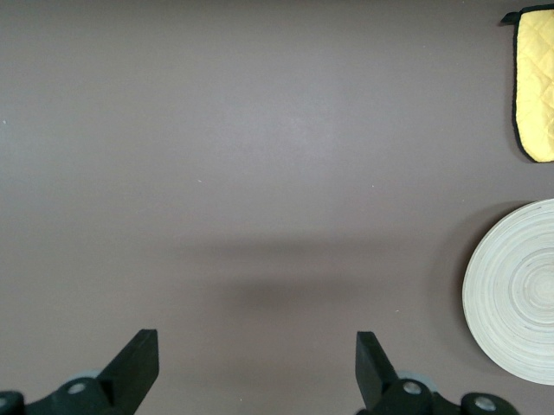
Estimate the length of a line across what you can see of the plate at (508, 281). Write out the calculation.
Actual size ≈ 25.4 cm
Edges: (508, 215), (508, 370)
Apparent size = 370 − 215 = 155 px
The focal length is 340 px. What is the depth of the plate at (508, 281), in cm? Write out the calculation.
Distance = focal length × actual size ÷ apparent size = 340 × 25.4 ÷ 155 = 55.7 cm
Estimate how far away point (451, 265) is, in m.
0.546
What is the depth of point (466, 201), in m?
0.533
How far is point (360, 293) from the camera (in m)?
0.555
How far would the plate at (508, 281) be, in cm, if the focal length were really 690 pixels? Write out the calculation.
Distance = focal length × actual size ÷ apparent size = 690 × 25.4 ÷ 155 = 113.1 cm
